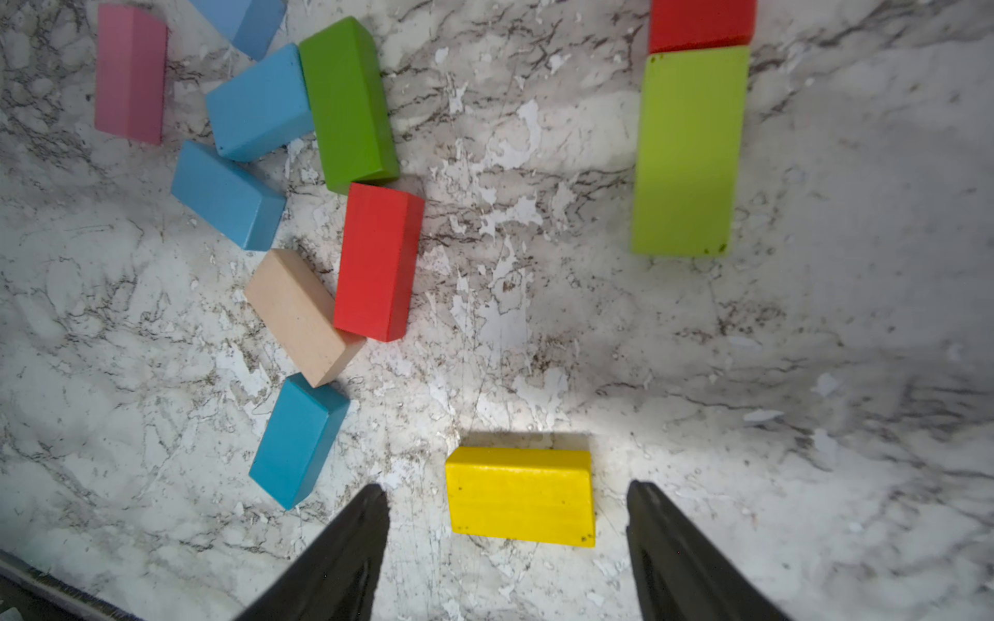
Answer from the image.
[request] Robot, is the tan block at pixel column 288, row 296 under 2 inches from your finger tips?
[reply] no
[request] What vertical jog, in the tool frame, puts the fingertips in line with the green block at pixel column 695, row 83?
[reply] 3.9 inches up
[request] left or right of the gripper, the green block at pixel column 695, row 83?
[reply] right
[request] Determine if the end effector, advanced 7.4 inches along its pointing direction, would still be short of the red block at pixel column 381, row 236.
[reply] no
[request] Which is closest to the pincers, the pink block at pixel column 132, row 33 or the yellow block at pixel column 519, row 492?
[reply] the yellow block
[request] If we only count the gripper's forward direction, how far is the green block at pixel column 695, row 83 from the fingertips?
[reply] 2.6 inches
